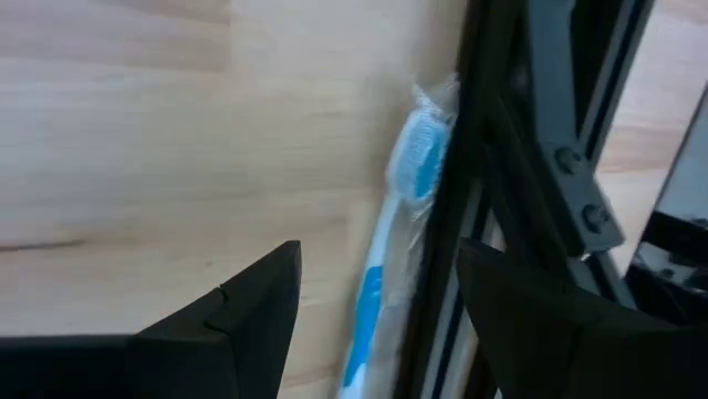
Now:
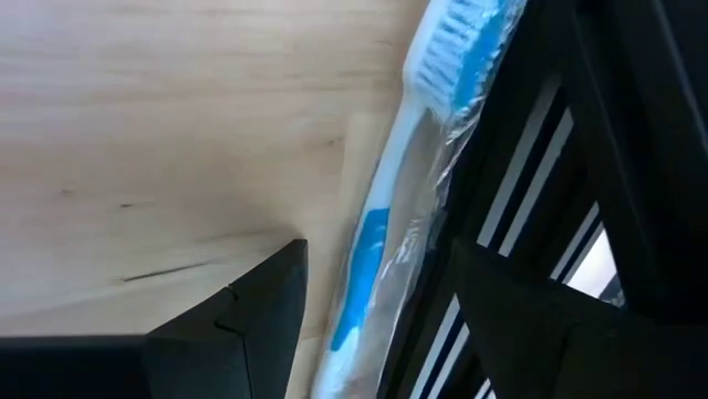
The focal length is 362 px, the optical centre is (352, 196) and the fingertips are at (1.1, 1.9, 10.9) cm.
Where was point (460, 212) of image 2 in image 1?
[435, 262]
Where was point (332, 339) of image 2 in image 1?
[344, 375]
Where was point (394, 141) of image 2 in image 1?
[383, 220]
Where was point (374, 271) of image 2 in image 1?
[374, 315]
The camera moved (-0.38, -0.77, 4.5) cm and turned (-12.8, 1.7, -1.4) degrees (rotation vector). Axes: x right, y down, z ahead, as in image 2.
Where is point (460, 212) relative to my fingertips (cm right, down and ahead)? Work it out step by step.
Same point in image 1: (435, 262)
Lens distortion: small
Without the rotation = (435, 262) rotated by (12.8, -1.7, 1.4) degrees = (422, 182)
Disparity in x = 422 - 460 = -38 px
Pixels from centre = 422 - 352 = 70 px
Depth = (focal length · move right - pixels from centre · move ahead) / disparity = (362 · (-0.38) - 70 · 4.5) / (-38) = (-137.56 - 315) / (-38) = -452.56 / (-38) = 11.9 cm
Right of the camera = (x - centre x) · depth / focal length = (460 - 352) · 11.9 / 362 = 3.6 cm
Down from the camera = (y - centre y) · depth / focal length = (212 - 196) · 11.9 / 362 = 0.5 cm
From the fingertips = (right, down, depth) - fingertips = (3.6, 0.5, 11.9) - (1.1, 1.9, 10.9) = (2.5, -1.4, 1.0) cm
Would the fingertips close on that exact spot? maybe
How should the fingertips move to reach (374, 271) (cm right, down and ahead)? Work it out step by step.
Same point in image 1: (374, 315)
Lens distortion: small
Without the rotation = (374, 315) rotated by (12.8, -1.7, 1.4) degrees = (361, 230)
Disparity in y = 230 - 271 = -41 px
Pixels from centre = 230 - 196 = 34 px
Depth = (focal length · move down - pixels from centre · move ahead) / disparity = (362 · (-0.77) - 34 · 4.5) / (-41) = (-278.74 - 153) / (-41) = -431.74 / (-41) = 10.5 cm
Right of the camera = (x - centre x) · depth / focal length = (374 - 352) · 10.5 / 362 = 0.6 cm
Down from the camera = (y - centre y) · depth / focal length = (271 - 196) · 10.5 / 362 = 2.2 cm
From the fingertips = (right, down, depth) - fingertips = (0.6, 2.2, 10.5) - (1.1, 1.9, 10.9) = (-0.5, 0.3, -0.4) cm
Would the fingertips close on that exact spot? yes
